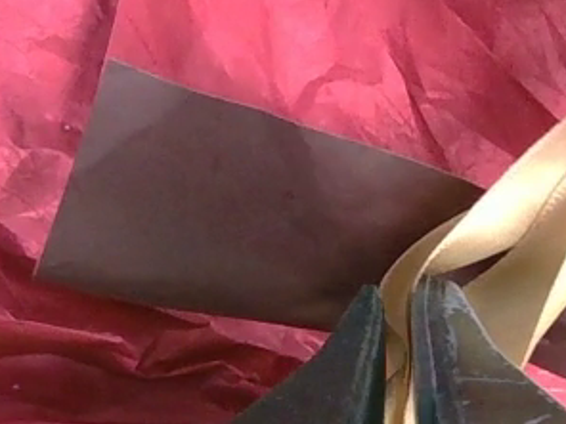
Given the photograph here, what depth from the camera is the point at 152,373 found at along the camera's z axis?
0.179m

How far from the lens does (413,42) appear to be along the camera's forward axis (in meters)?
0.173

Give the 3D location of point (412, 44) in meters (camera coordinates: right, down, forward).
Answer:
(0.028, -0.035, 0.172)

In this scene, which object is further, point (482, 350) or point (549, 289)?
point (549, 289)

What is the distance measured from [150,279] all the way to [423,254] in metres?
0.053

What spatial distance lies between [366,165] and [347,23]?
0.096 feet

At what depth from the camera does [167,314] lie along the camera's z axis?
0.177 m

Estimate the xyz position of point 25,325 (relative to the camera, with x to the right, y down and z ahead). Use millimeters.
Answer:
(-46, 21, 160)

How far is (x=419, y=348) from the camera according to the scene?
0.112 meters

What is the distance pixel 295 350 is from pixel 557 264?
0.238 ft

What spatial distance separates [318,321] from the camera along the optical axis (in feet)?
0.587

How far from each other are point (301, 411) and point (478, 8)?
0.118 metres

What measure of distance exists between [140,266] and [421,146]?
0.204ft

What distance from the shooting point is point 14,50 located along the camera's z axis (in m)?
0.156

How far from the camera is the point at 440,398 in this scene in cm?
9.1

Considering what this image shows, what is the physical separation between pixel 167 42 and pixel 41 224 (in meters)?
0.042

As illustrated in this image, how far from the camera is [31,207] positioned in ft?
0.535

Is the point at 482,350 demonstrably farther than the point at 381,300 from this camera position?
No

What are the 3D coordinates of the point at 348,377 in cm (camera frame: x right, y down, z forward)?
(0.8, 2.0, 9.9)

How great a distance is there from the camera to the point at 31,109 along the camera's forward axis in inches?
6.23
